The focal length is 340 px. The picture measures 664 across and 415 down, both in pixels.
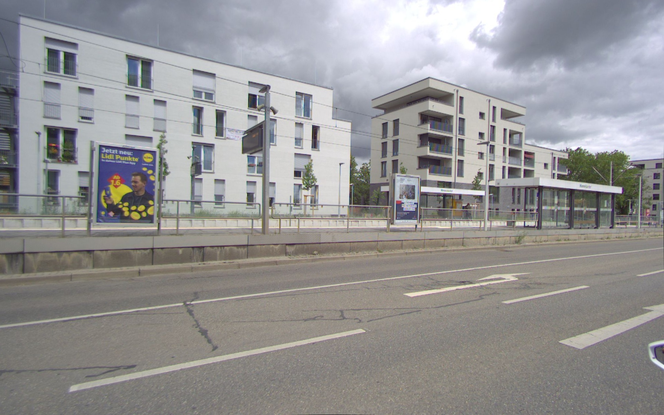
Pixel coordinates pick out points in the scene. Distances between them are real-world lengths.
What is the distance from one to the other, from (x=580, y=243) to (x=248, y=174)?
2594 centimetres

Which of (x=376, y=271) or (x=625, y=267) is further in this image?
(x=625, y=267)

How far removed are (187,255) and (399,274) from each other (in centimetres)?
543

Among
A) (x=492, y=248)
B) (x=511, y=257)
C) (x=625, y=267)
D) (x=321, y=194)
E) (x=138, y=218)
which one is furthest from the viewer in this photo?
(x=321, y=194)

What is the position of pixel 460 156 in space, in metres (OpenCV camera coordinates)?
(17.91, -7.36, 48.60)

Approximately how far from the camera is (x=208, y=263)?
341 inches

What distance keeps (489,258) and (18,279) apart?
1215cm

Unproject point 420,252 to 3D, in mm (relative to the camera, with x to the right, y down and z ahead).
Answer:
(3137, 1478, 12405)

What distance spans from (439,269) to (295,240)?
4.36 m

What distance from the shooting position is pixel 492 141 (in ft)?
173

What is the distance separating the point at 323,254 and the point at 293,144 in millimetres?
25905

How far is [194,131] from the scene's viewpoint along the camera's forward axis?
97.7ft

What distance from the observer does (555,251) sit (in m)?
13.8

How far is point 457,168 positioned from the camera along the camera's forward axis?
4864 cm

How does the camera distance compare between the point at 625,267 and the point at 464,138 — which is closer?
the point at 625,267

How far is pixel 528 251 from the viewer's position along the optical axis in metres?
13.4

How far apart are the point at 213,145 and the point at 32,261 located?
24.5m

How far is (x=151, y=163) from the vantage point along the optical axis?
8.40 metres

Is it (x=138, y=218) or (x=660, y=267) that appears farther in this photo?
(x=660, y=267)

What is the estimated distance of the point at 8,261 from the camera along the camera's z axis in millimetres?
7033

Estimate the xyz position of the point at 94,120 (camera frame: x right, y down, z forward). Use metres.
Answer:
(-18.12, -6.52, 25.71)

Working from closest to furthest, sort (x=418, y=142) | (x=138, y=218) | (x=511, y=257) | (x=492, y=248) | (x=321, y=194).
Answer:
(x=138, y=218)
(x=511, y=257)
(x=492, y=248)
(x=321, y=194)
(x=418, y=142)

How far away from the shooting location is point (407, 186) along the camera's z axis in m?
13.2
